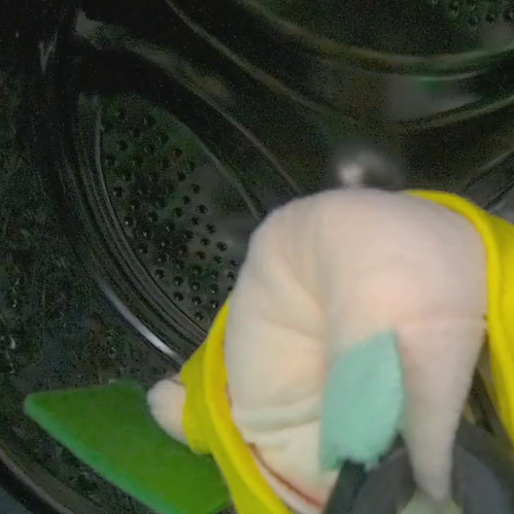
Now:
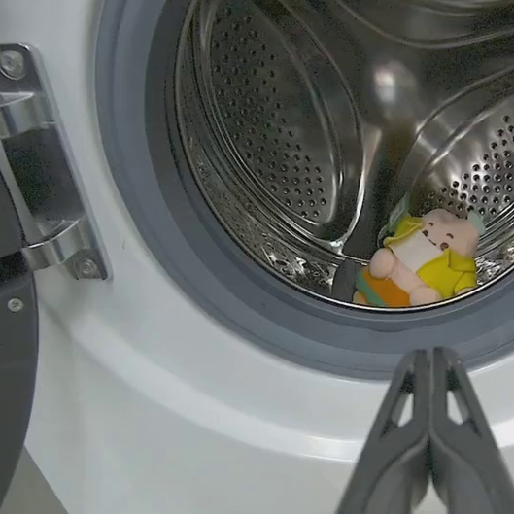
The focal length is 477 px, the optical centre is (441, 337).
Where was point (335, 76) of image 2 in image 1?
[285, 182]
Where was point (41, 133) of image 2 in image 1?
out of view
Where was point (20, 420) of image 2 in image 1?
out of view
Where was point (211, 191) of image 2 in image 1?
[48, 470]
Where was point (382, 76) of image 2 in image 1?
[349, 171]
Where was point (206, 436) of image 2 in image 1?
out of view
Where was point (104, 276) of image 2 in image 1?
out of view
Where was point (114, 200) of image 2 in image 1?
out of view
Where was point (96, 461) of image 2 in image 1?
out of view
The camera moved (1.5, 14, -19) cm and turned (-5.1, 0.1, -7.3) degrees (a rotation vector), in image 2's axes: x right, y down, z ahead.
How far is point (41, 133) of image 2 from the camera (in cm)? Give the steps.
Same point in image 1: out of view, so can't triangulate
Depth by eye ≈ 26.5 cm
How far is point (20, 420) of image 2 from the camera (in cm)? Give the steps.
Same point in image 1: out of view, so can't triangulate
Depth by eye ≈ 28.6 cm
